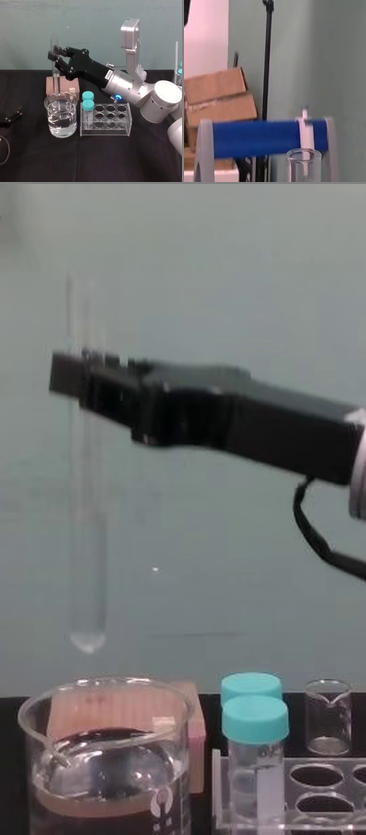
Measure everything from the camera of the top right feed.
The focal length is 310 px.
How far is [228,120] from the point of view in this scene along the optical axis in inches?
71.09

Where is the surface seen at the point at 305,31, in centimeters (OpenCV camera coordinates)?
(14.2, -27.5, 144.0)

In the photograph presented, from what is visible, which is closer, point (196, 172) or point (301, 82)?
point (196, 172)

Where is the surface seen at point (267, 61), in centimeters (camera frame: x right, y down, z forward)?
(-2.6, -11.2, 118.3)

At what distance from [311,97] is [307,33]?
0.297 metres

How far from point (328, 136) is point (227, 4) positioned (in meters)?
2.201

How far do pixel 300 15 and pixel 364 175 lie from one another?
2.651ft

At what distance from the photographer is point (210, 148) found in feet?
1.816

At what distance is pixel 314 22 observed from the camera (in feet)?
4.482

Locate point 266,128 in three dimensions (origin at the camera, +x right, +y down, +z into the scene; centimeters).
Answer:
(-1.7, 7.6, 62.0)

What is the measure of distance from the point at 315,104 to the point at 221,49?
1.515 meters

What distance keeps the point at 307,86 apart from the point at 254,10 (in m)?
0.891

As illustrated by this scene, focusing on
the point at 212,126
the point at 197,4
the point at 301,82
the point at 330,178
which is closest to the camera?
the point at 212,126

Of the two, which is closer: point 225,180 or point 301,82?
point 301,82

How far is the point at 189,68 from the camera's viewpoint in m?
2.602

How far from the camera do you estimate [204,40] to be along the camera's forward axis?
2.618 metres

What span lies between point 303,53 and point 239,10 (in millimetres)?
1092

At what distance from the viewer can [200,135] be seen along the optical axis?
562 mm

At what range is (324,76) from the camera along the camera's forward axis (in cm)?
128.8

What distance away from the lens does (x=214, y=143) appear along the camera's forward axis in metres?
0.570

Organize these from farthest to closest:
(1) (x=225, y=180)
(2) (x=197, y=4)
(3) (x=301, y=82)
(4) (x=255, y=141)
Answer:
(2) (x=197, y=4), (1) (x=225, y=180), (3) (x=301, y=82), (4) (x=255, y=141)

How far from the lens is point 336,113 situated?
1.207 metres

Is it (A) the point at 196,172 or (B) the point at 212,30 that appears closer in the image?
(A) the point at 196,172
